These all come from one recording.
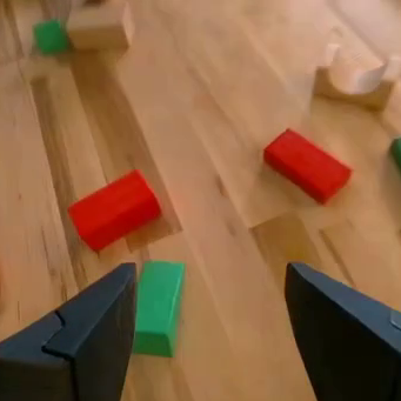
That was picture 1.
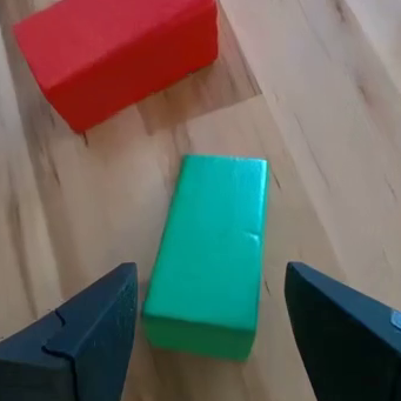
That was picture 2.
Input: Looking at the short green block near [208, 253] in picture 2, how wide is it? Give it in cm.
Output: 3.0 cm
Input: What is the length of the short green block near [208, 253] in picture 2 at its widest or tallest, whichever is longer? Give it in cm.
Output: 6.2 cm
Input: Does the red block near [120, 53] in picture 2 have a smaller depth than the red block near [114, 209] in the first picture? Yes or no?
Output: yes
